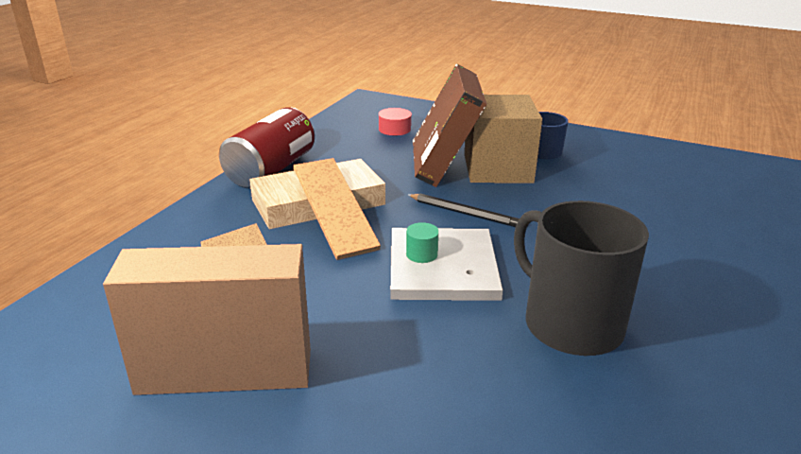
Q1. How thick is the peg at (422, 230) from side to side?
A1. 3.2 cm

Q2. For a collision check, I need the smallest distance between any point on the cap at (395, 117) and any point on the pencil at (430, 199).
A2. 19.5 cm

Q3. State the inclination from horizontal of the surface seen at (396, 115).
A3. 2 deg

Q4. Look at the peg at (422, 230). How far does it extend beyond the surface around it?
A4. 2.7 cm

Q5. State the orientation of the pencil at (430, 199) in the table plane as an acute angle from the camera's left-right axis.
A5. 28 deg

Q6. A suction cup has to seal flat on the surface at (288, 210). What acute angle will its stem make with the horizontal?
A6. 0 deg

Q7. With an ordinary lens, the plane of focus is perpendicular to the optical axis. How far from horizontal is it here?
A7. 60 deg

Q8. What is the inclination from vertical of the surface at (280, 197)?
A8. 90 deg

